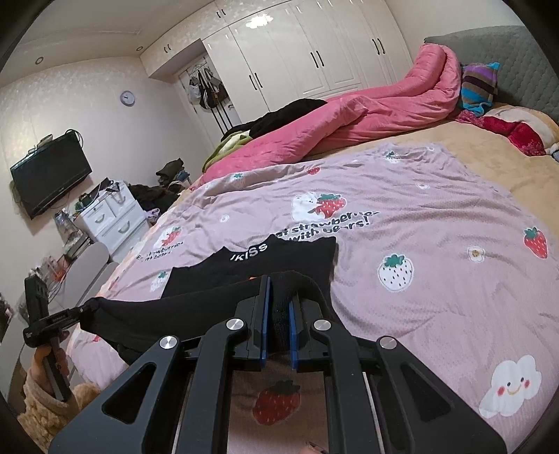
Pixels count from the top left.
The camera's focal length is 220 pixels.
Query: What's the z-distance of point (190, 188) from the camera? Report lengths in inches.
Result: about 53.9 in
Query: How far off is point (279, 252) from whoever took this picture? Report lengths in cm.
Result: about 43.3 cm
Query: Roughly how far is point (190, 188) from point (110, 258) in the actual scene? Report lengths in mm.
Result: about 854 mm
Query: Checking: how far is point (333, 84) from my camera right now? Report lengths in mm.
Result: about 2053 mm
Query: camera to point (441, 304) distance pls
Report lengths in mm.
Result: about 210 mm
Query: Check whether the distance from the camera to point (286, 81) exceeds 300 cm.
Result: no
